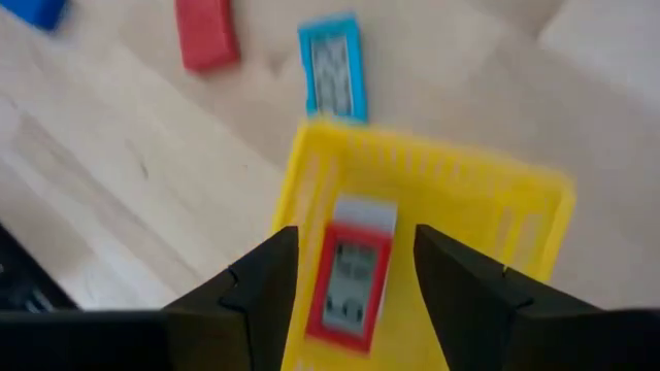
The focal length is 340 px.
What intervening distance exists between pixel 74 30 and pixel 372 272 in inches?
11.39

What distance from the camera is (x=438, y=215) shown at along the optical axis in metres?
0.187

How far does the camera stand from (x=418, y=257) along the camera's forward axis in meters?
0.102

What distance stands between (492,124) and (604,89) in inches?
2.14

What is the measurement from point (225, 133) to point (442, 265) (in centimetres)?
17.9

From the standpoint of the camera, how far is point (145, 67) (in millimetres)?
242

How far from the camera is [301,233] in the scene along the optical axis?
0.173 m

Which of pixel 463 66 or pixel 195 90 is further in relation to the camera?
pixel 195 90

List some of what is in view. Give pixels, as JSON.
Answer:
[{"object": "yellow tray", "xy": [495, 196]}]

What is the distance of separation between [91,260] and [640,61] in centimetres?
36.8

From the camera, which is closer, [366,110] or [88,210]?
[366,110]

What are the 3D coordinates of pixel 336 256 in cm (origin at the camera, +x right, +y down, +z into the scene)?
(0.4, 3.7, 17.2)

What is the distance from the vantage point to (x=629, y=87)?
0.165 metres

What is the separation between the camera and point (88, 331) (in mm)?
35

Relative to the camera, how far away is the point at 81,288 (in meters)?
0.259

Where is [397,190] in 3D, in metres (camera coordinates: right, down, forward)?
(0.039, 0.004, 0.192)

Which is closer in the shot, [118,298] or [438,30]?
[438,30]

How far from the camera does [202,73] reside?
22.8cm
